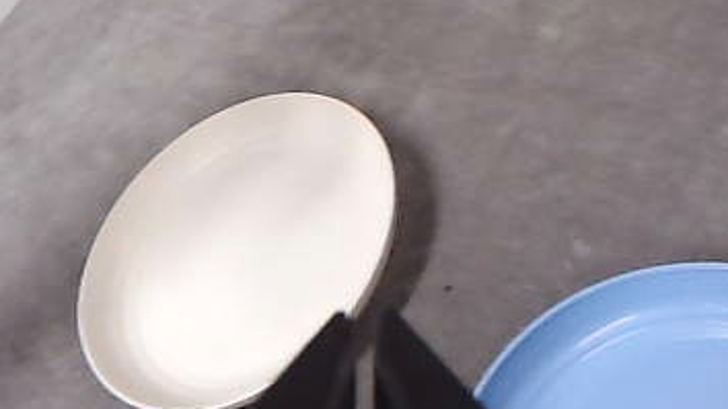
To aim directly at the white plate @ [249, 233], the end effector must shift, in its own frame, down.
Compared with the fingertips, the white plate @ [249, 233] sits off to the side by 0.064m to the left.
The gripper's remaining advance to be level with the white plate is 0.372m.
